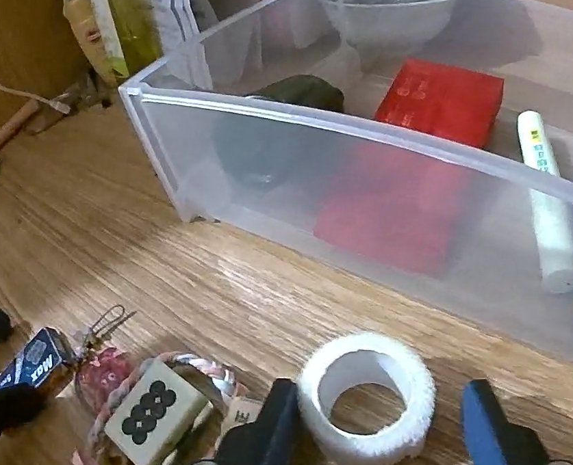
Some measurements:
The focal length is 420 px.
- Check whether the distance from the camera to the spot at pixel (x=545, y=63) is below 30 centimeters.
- Yes.
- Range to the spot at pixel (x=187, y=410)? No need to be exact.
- Around 12 centimeters.
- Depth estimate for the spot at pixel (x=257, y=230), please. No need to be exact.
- Around 18 centimeters.
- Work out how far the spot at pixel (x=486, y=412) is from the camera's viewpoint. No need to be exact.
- Around 9 centimeters.
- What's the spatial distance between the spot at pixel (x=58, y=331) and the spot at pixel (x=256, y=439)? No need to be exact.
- Around 14 centimeters.
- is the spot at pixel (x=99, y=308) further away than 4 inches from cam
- Yes.
